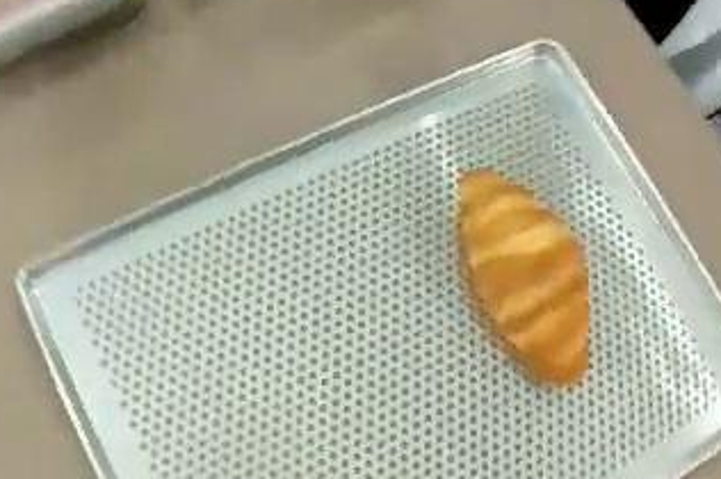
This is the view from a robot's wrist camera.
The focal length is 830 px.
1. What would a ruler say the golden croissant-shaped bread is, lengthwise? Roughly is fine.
117 millimetres
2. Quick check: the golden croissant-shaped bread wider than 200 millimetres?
No
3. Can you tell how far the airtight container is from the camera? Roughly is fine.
489 millimetres
